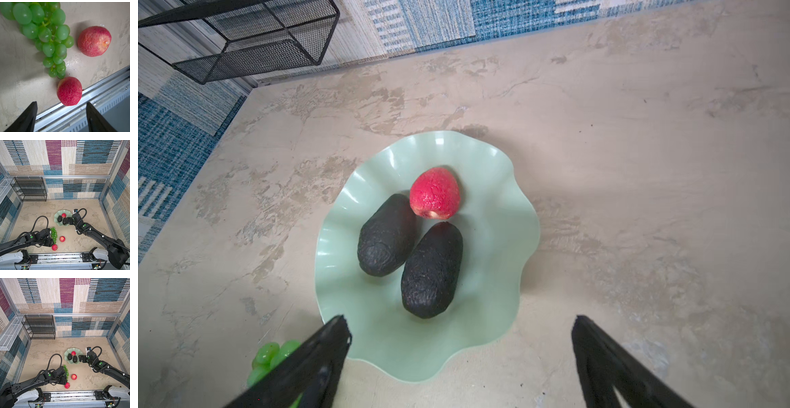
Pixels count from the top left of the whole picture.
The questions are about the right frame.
* **range to the single fruit bowl at <494, 254> (cm):** 24
* **the surface at <467, 381> depth from viewpoint (cm):** 22
* **sensor-to-surface at <282, 106> distance (cm):** 52
* **sensor-to-surface at <542, 295> distance (cm):** 23
* **the surface at <630, 186> depth estimate (cm):** 25
* **nearest pick (the surface at <324, 222>, the surface at <198, 50>):** surface at <324, 222>
* **estimated 3D distance, the single fruit bowl at <494, 254> to the surface at <324, 222> (cm):** 19
* **distance from camera to the surface at <268, 335> (cm):** 29
